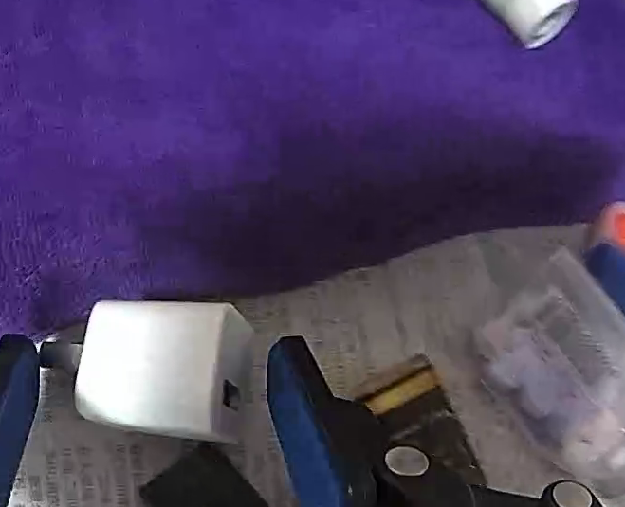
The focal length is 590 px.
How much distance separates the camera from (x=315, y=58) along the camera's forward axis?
180 millimetres

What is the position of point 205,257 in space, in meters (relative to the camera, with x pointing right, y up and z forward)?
(-0.026, -0.001, 0.143)

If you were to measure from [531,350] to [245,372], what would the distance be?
0.244 feet

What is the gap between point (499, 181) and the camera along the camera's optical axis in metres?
0.178

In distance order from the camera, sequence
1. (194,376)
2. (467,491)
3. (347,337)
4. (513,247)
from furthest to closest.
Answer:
(513,247) > (347,337) > (194,376) > (467,491)

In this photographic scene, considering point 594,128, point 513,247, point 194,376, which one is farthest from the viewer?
point 594,128

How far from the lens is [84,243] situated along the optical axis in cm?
10.4

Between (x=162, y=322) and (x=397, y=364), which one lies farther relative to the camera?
(x=397, y=364)

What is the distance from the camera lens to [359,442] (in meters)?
0.089

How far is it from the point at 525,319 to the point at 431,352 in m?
0.029

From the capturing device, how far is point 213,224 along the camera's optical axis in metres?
0.148

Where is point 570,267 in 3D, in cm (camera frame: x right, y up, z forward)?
(6.4, -0.5, 13.3)

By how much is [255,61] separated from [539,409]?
0.133m

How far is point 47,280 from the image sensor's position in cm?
10.8

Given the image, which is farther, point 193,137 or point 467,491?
point 193,137

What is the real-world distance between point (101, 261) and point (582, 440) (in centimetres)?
14.6

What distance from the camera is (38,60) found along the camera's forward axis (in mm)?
153

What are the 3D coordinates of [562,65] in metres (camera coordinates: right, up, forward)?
(0.107, 0.072, 0.217)

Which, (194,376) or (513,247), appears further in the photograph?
(513,247)

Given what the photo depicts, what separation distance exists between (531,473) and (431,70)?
0.431ft

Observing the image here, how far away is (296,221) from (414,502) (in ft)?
0.302

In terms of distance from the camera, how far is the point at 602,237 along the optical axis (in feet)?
0.562

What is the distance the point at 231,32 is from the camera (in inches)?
6.91
